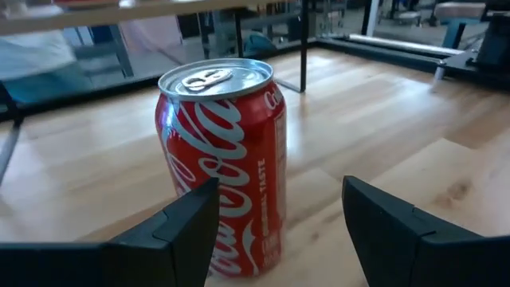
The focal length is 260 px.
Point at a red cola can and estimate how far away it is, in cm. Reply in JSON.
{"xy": [221, 123], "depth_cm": 10.6}
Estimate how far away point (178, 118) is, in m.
0.11
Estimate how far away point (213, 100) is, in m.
0.11
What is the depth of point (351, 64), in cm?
53.3
